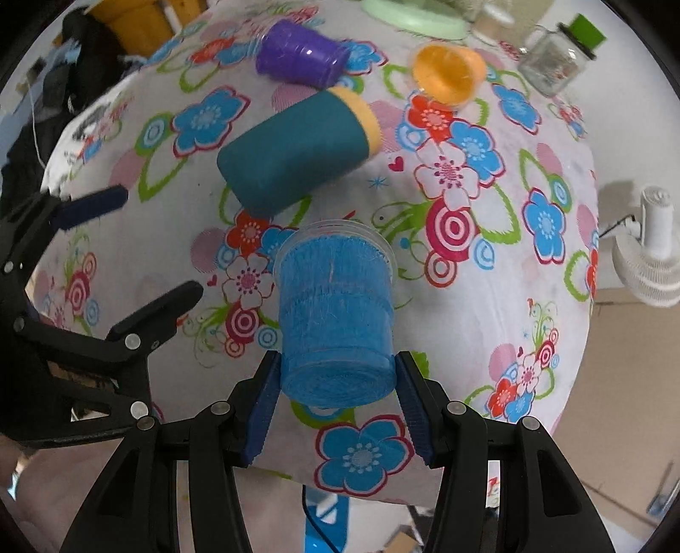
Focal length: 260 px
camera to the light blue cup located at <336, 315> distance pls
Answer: Roughly 4 inches
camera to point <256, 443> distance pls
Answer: Roughly 3 inches
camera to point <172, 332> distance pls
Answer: Roughly 4 inches
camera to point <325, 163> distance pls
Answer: Roughly 6 inches
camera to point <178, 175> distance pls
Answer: Roughly 8 inches
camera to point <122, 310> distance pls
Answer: Roughly 7 inches
